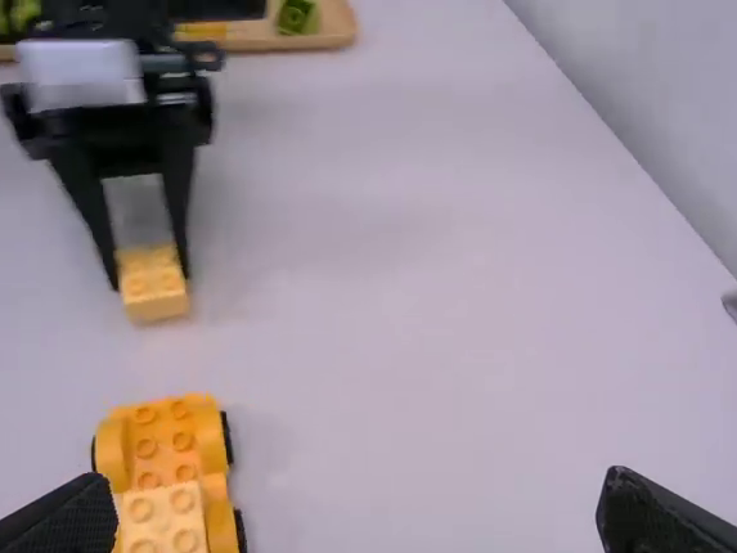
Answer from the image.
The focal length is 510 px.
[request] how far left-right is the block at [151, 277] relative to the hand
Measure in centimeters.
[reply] 11.2 to the left
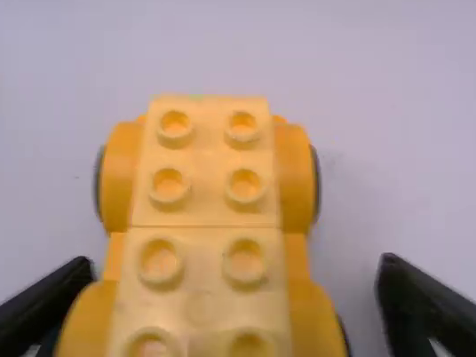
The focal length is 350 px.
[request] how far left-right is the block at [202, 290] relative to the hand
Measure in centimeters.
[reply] 0.6 to the left
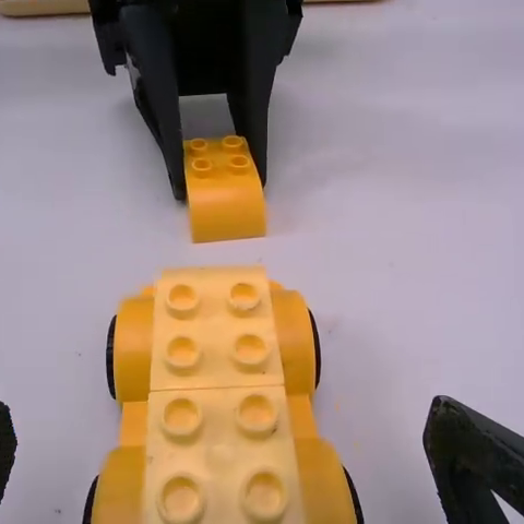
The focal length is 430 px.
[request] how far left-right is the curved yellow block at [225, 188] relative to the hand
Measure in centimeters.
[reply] 0.3 to the right
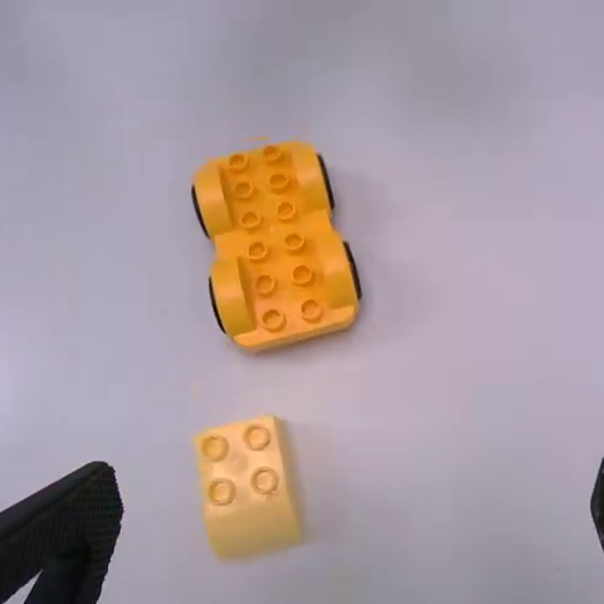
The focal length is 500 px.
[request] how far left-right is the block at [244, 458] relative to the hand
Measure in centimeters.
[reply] 4.0 to the left
